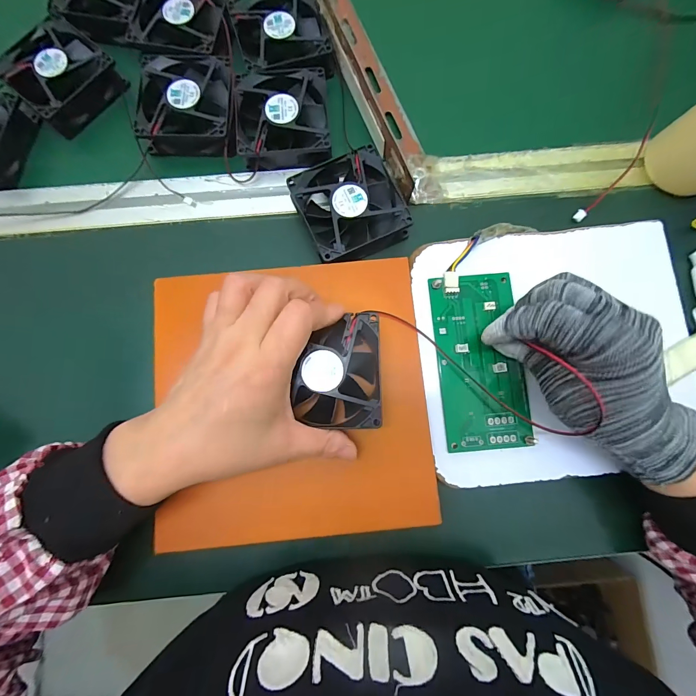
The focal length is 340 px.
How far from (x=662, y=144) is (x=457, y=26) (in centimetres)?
33.8

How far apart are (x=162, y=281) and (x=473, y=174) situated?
28.2 cm

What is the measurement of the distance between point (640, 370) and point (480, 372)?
0.096 meters

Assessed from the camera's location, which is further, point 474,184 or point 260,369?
point 474,184

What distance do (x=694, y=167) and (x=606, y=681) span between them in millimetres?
362

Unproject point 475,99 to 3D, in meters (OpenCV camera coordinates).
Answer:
(0.189, -0.366, 0.506)

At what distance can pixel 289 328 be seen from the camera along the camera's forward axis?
7.81 inches

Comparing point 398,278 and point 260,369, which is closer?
point 260,369

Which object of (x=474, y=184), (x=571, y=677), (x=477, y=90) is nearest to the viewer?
(x=571, y=677)

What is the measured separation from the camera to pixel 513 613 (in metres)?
0.199

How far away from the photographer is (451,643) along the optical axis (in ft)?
0.592

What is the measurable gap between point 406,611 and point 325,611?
1.83 inches

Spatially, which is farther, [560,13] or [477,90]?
[477,90]

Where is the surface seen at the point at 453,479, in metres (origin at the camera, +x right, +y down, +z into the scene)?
(0.078, 0.098, 0.254)

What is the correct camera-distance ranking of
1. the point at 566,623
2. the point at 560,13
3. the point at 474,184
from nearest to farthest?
the point at 566,623 < the point at 474,184 < the point at 560,13

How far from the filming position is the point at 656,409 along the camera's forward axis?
19.3 centimetres

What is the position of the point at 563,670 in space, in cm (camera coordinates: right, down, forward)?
(11.1, 16.5, 17.6)

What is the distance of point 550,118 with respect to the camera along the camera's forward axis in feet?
1.489

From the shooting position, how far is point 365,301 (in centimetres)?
25.7

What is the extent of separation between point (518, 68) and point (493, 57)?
40 millimetres

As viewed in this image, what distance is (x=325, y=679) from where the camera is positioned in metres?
0.165

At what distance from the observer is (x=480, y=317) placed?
269 mm

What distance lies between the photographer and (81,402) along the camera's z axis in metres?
0.597
